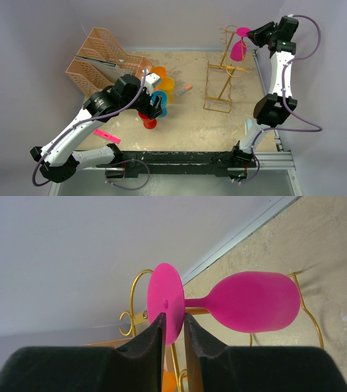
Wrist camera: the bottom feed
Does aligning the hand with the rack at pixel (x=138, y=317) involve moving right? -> no
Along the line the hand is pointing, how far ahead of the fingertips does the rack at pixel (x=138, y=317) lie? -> Approximately 1.4 in.
